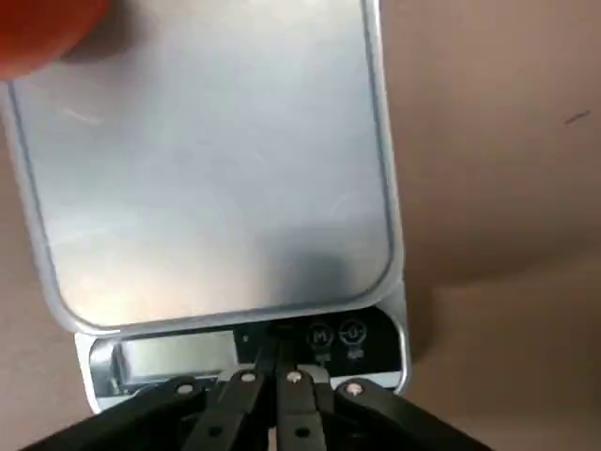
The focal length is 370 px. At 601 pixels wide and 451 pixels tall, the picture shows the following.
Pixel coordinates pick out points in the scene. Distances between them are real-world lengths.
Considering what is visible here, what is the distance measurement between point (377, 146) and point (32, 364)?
203 mm

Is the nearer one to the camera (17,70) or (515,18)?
(17,70)

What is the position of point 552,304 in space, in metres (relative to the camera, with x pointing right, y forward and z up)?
(0.121, 0.175, -0.036)

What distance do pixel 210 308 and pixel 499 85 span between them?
0.526 ft

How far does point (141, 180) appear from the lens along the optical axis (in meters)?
0.140

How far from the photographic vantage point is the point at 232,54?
133mm

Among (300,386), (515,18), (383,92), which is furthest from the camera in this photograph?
(515,18)

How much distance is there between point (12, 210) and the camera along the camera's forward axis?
179 millimetres

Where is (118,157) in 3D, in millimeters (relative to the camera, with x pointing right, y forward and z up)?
(-70, 139, 28)

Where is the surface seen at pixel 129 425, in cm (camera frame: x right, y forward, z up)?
(-4.2, 8.8, -4.7)

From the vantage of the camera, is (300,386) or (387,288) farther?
(387,288)

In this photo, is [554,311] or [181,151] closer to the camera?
[181,151]

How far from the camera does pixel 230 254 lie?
14.2 cm

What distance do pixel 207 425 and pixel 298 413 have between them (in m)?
0.021

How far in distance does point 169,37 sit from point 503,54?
14.3cm

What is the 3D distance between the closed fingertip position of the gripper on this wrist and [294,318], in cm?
1.3

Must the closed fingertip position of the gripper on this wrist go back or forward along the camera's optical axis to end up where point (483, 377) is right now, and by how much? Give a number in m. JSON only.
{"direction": "forward", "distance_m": 0.024}

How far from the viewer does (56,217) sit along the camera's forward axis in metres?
0.142

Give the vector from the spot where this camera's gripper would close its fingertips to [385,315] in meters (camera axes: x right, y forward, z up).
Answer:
(0.045, 0.002, 0.014)

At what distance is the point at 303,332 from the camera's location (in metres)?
0.160

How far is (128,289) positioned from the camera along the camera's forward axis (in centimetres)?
14.5

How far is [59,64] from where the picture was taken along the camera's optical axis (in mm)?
136

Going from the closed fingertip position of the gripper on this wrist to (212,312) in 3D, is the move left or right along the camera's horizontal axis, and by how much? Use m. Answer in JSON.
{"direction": "left", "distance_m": 0.027}

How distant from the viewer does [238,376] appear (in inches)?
4.26

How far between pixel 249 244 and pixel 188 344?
0.194 ft

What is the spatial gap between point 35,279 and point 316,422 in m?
0.172

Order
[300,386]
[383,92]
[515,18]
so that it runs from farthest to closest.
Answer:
[515,18]
[383,92]
[300,386]
